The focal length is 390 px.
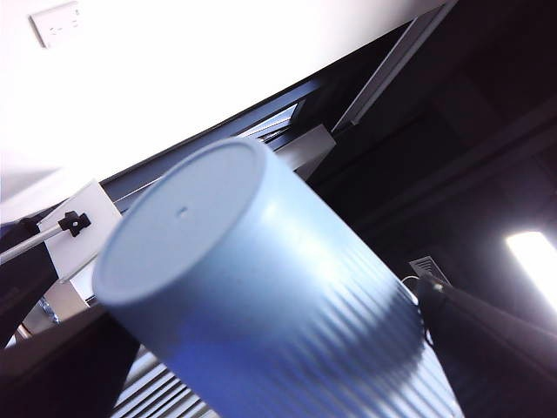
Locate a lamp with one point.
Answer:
(533, 262)

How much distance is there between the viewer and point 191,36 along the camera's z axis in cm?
95.3

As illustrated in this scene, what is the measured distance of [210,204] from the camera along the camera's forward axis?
9.1 centimetres

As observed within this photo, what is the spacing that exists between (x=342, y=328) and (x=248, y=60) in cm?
114.3

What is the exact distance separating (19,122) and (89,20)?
1.011ft

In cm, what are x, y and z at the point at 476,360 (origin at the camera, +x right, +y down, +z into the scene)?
(4.2, 3.3, 8.7)

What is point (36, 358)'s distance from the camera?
7.3 cm

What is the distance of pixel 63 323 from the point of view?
8.7 cm

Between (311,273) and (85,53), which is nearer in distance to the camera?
(311,273)

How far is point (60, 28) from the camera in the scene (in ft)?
2.537

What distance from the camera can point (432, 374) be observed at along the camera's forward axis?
10.3 cm

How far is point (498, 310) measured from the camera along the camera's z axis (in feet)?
0.285

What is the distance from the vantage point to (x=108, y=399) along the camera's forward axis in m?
0.091

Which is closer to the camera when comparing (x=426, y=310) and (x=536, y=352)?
(x=536, y=352)

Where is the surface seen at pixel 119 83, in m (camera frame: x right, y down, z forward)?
(-0.400, -0.306, 0.961)

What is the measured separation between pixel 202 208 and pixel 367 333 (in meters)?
0.048

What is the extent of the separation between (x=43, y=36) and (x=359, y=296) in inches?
35.64
